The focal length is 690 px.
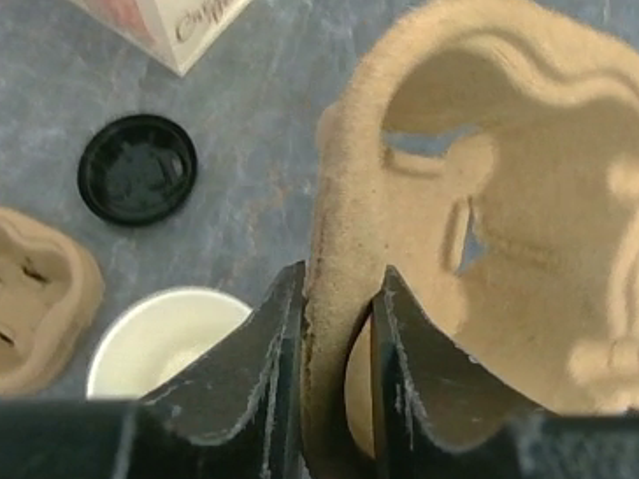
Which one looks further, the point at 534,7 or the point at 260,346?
the point at 534,7

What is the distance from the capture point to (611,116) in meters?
0.155

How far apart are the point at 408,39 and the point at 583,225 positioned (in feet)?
0.267

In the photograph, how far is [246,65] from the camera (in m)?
0.560

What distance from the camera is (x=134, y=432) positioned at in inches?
1.56

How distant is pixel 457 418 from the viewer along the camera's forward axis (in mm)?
72

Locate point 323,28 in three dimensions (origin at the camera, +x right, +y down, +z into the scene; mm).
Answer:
(4, -177, 569)

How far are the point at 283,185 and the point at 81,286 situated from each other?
0.170 m

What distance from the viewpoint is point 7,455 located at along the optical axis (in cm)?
3.4

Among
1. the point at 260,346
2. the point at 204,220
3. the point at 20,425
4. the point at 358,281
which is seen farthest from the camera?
the point at 204,220

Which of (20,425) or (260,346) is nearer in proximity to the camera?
(20,425)

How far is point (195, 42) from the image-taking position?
54.1 cm

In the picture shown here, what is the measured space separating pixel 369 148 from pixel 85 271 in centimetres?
36.3

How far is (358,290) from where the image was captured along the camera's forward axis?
0.395ft

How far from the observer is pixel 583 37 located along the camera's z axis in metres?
0.137

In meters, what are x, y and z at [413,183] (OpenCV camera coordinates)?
(0.024, -0.014, 0.174)

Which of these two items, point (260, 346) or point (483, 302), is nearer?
point (260, 346)

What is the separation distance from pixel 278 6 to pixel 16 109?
8.98 inches

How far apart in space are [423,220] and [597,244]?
0.143 ft

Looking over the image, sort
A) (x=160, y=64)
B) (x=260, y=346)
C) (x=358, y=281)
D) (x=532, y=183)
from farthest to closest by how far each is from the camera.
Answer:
1. (x=160, y=64)
2. (x=532, y=183)
3. (x=358, y=281)
4. (x=260, y=346)

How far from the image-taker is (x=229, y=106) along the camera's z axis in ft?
1.808

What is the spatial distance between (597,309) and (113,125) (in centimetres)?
43.4

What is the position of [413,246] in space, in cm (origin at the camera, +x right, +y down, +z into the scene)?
(2.5, 0.2, 18.0)
